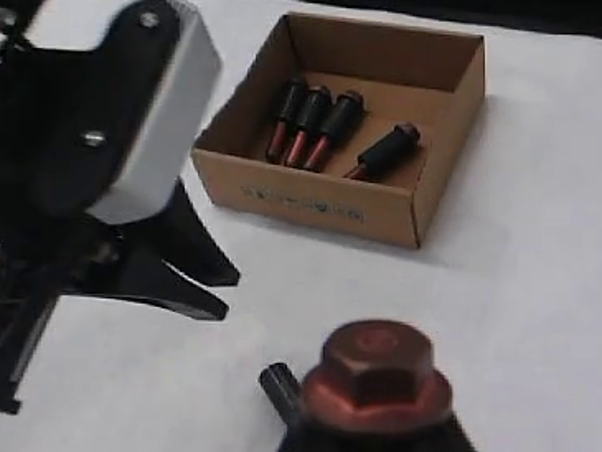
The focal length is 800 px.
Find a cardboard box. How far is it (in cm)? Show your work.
Pixel: (419, 78)
Edges: (231, 96), (462, 146)
Size in the image = √((462 - 231)² + (146 - 96)²) = 236 px
True size ≈ 15.5 cm
Distance from the camera = focal length × true size / size in the image = 800 × 15.5 / 236 = 52.5 cm
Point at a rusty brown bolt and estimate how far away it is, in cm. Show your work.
Pixel: (376, 383)
Edges: (376, 320), (376, 433)
Size in the image = 433 - 320 = 113 px
True size ≈ 1.4 cm
Distance from the camera = focal length × true size / size in the image = 800 × 1.4 / 113 = 9.9 cm
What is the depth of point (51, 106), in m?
0.24
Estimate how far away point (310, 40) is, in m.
0.58
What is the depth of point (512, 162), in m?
0.52
